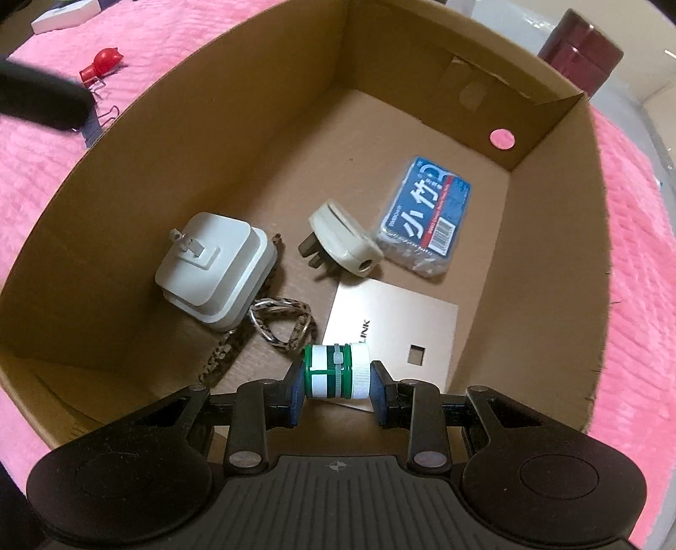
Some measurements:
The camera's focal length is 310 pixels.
What's the range from the camera to the point at (504, 160)? (in metres) -> about 0.261 m
i need the depth for the point at (263, 316)
(in metres) -> about 0.194 m
Please tell me the depth of the point at (205, 363) as seen from the camera. (in metres) -> about 0.182 m
what is distance between the point at (304, 39) and the point at (133, 296)
(in metres) -> about 0.206 m
Depth-wise, which is further back, the point at (393, 471) or the point at (133, 296)? -> the point at (133, 296)
Relative to the camera, is the point at (304, 39) nearer than the point at (529, 202)? Return a boolean. -> true
